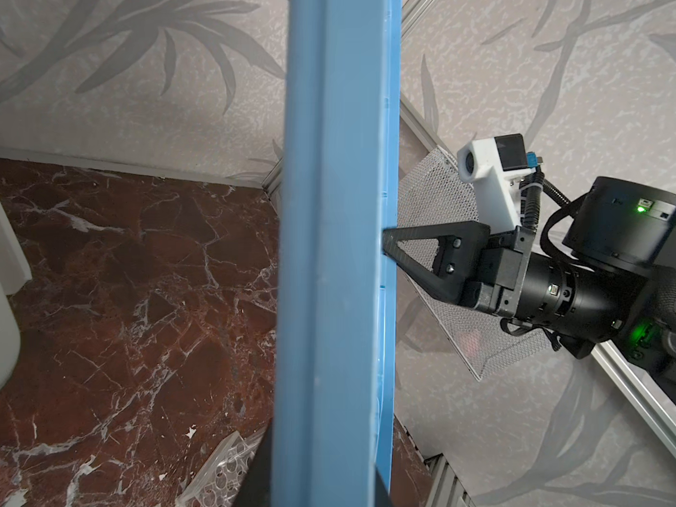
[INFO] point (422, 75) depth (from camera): 27.1 inches
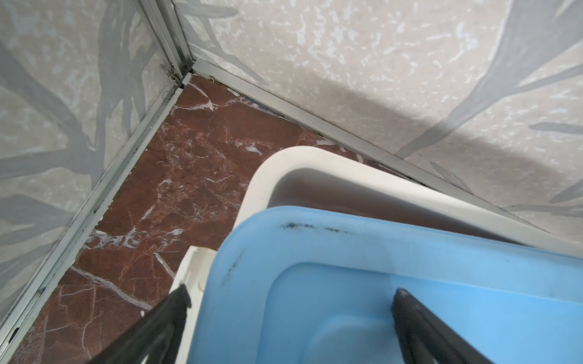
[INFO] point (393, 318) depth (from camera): 3.7 inches
